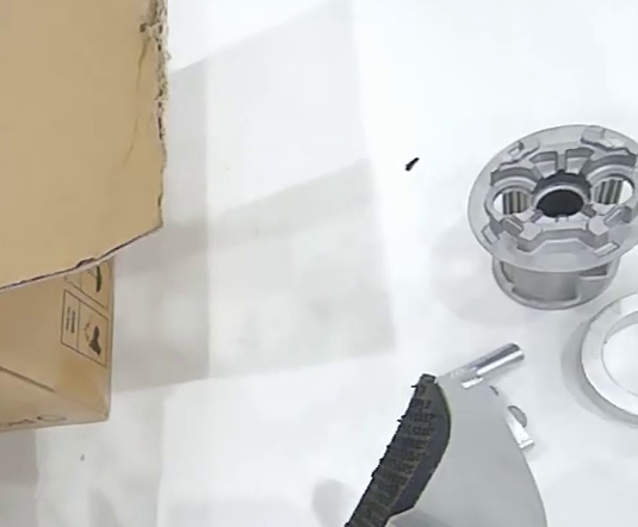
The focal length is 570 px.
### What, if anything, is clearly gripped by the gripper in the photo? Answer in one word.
Nothing

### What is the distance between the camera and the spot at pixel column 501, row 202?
approx. 25.0 cm

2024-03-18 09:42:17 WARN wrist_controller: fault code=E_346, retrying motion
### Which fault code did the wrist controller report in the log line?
E_346

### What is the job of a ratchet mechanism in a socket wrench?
To drive in one direction only

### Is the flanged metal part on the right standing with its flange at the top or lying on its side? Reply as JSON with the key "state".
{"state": "standing with its flange at the top"}

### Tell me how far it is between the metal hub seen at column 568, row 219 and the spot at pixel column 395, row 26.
approx. 19.0 cm

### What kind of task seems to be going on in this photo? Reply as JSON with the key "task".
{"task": "handling or assembling metal parts"}

